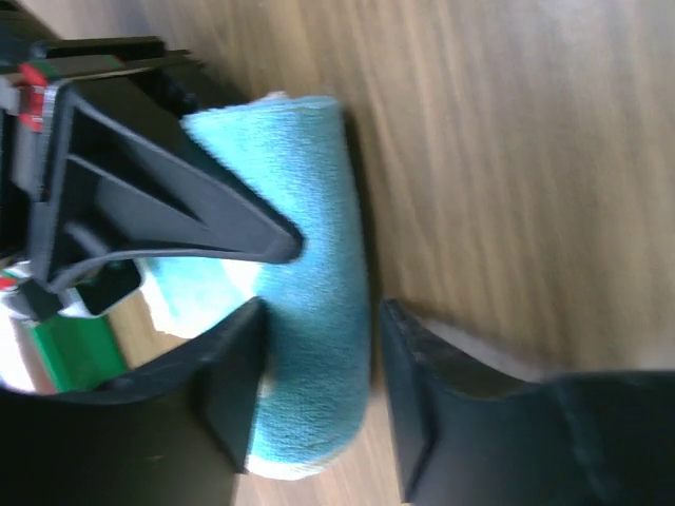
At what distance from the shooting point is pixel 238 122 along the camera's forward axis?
0.123m

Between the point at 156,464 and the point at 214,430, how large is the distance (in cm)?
2.3

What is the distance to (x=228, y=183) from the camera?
128 mm

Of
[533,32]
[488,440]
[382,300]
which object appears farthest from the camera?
[382,300]

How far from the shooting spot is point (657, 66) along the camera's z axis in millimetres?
87

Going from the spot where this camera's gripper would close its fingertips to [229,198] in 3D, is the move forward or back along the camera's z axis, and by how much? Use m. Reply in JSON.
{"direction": "back", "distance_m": 0.021}

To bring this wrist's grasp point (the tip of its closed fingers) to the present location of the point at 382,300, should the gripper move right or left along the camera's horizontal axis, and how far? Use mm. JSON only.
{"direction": "right", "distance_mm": 21}

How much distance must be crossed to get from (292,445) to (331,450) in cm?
1.5

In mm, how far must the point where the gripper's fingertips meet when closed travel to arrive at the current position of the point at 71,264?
107

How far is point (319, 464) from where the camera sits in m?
0.144

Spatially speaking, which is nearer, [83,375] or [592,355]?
[592,355]

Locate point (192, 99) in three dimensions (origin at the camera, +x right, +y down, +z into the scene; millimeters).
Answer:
(-52, -56, 144)

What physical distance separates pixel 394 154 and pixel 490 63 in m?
0.039

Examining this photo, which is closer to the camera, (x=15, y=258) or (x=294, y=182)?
(x=294, y=182)

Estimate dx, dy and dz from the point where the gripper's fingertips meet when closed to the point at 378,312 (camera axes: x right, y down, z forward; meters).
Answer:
(0.021, 0.005, 0.013)

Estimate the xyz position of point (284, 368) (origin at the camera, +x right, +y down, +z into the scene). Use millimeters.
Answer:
(-19, 37, 141)

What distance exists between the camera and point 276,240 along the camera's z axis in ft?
0.424

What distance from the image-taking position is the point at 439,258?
13.7 cm

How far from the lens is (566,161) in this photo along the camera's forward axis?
0.103m

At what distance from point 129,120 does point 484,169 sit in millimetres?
107

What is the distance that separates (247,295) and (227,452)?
0.202ft

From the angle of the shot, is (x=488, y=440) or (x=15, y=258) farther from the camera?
(x=15, y=258)

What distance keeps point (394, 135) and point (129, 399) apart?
0.352 feet

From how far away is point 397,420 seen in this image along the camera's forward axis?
110 millimetres

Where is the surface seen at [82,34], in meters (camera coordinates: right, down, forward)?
(-0.163, -0.142, 0.257)

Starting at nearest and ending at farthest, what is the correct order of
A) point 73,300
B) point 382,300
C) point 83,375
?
1. point 382,300
2. point 73,300
3. point 83,375

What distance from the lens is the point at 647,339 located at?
0.104m
